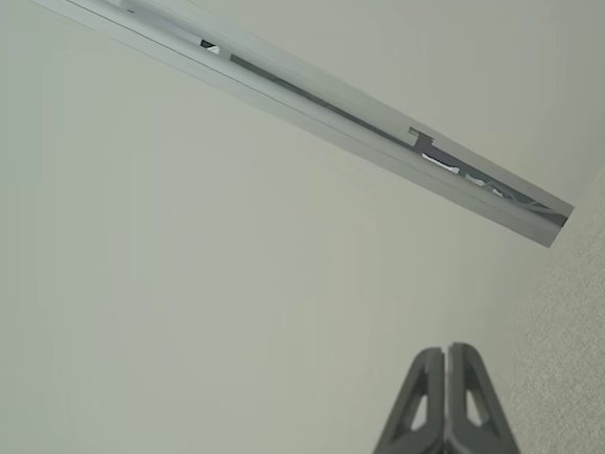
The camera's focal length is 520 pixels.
distance from camera to point (x=311, y=394) in cm?
85
Guess how far point (x=541, y=187) is from the lens. I need it in cm.
68
Camera-to-point (x=403, y=127) range in cm?
70
